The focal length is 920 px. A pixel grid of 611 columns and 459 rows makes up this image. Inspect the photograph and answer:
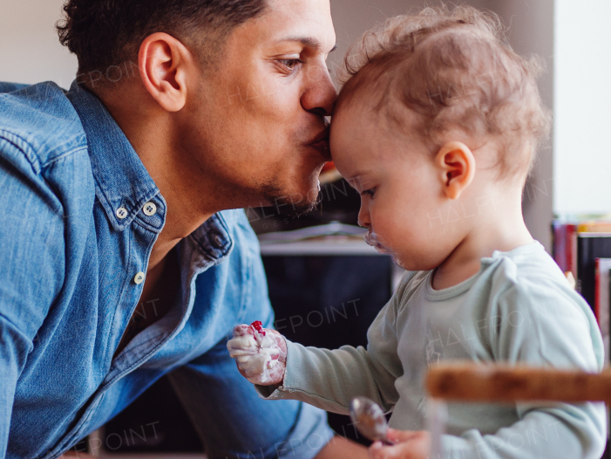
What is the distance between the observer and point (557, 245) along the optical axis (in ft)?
4.54

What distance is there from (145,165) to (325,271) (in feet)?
2.43

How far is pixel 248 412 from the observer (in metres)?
1.18

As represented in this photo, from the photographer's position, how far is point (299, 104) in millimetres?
1029

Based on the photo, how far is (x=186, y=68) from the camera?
106cm

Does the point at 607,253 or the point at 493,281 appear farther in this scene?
the point at 607,253

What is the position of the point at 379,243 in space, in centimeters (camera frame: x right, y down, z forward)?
(7, 1, 93)

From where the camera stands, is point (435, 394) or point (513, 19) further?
point (513, 19)

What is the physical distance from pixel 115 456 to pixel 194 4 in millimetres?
966

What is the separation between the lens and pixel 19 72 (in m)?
2.25

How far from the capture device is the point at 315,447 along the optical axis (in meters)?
1.18

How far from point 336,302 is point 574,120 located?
54cm

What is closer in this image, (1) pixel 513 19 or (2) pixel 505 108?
(2) pixel 505 108

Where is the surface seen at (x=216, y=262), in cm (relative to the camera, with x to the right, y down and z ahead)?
(-11, 4, 113)

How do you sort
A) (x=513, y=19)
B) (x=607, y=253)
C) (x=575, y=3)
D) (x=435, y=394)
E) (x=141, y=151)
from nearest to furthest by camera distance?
(x=435, y=394) → (x=141, y=151) → (x=607, y=253) → (x=575, y=3) → (x=513, y=19)

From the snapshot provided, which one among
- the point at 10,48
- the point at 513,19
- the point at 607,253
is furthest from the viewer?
the point at 10,48

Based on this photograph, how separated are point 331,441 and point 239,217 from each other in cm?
37

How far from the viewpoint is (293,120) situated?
1.02 metres

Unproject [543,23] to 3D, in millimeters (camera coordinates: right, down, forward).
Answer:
(411, -356, 1666)

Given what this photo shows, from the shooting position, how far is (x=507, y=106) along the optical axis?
868 mm

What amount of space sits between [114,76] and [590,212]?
846 mm

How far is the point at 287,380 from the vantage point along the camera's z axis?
908 mm

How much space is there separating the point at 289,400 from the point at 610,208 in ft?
2.22
